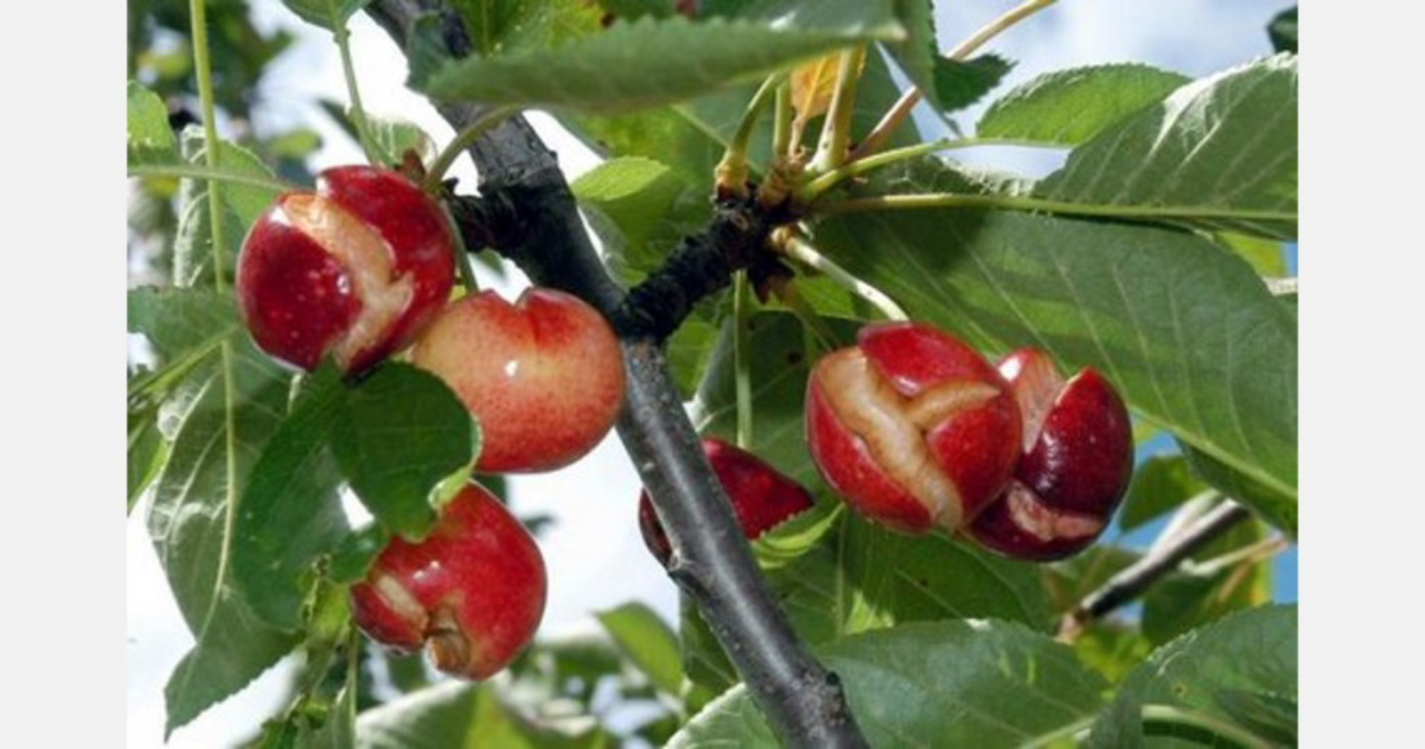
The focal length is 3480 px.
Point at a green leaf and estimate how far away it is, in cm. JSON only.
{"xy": [1107, 322], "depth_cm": 39.7}
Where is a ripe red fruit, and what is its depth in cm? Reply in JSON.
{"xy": [912, 428], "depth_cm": 35.9}
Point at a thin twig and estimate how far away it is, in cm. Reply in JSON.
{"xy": [1151, 567], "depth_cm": 61.3}
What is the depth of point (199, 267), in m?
0.415
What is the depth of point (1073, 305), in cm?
39.9
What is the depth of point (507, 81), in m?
0.292
